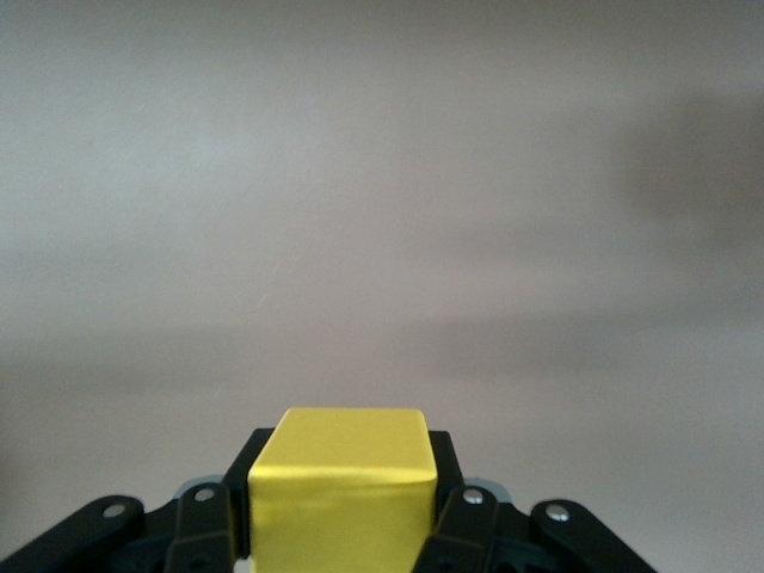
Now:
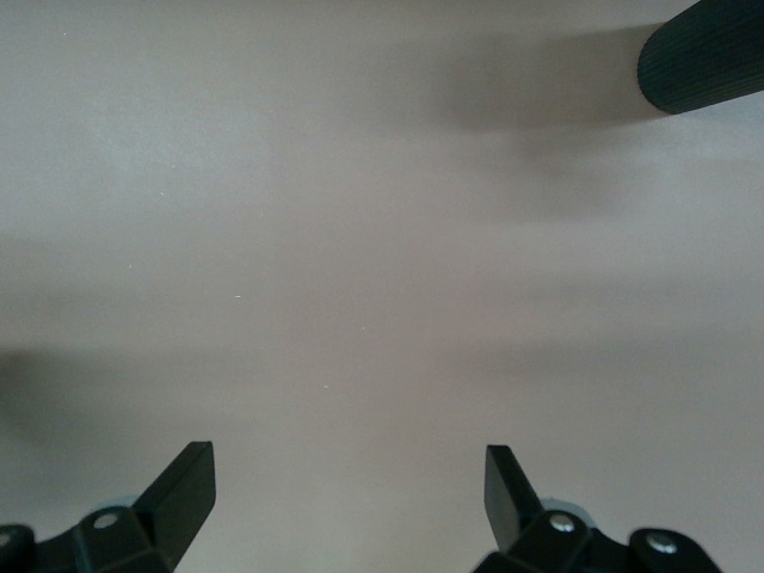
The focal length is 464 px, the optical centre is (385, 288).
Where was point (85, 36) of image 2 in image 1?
[166, 111]
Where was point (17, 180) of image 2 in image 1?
[81, 289]
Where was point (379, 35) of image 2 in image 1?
[546, 100]
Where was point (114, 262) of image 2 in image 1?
[200, 383]
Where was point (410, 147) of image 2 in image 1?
[579, 239]
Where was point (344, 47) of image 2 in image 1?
[500, 116]
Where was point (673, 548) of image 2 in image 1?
on the gripper
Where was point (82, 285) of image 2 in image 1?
[162, 411]
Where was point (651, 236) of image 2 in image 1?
out of view
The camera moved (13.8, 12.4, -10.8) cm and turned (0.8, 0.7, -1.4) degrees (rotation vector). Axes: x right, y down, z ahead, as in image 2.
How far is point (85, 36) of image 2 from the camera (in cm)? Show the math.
Match in image 1: (166, 111)
Lens distortion: small
Without the rotation = (166, 111) rotated by (-0.8, -0.7, 1.4) degrees = (165, 112)
Parallax in x = 165 − 85 = 80 px
Pixels from centre = 165 − 385 = -220 px
Depth = (focal length × move right − pixels from centre × move ahead) / parallax = (464 × 13.8 − (-220) × (-10.8)) / 80 = (6403.2 − 2376) / 80 = 4027.2 / 80 = 50.3 cm
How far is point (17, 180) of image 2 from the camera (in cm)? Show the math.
Match in image 1: (81, 289)
Lens distortion: small
Without the rotation = (81, 289) rotated by (-0.8, -0.7, 1.4) degrees = (73, 288)
Parallax in y = 288 − 180 = 108 px
Pixels from centre = 288 − 288 = 0 px
Depth = (focal length × move down − pixels from centre × move ahead) / parallax = (464 × 12.4 − 0 × (-10.8)) / 108 = (5753.6 − 0) / 108 = 5753.6 / 108 = 53.3 cm
